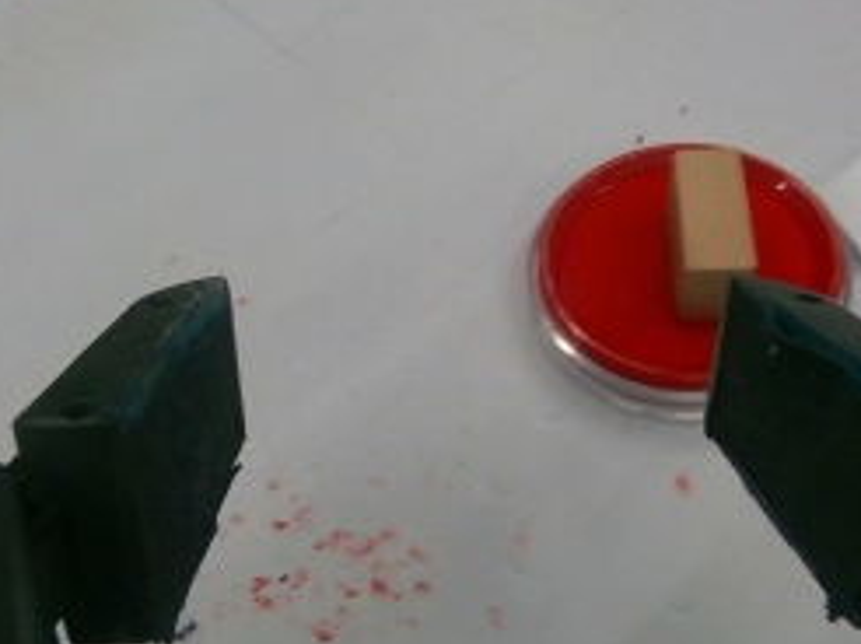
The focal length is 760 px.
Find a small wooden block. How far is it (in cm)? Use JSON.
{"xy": [712, 246], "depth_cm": 16.8}
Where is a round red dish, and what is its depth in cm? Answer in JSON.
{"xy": [603, 285], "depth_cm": 19.6}
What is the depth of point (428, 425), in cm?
20.0
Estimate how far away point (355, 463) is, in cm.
19.8
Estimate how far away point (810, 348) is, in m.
0.09
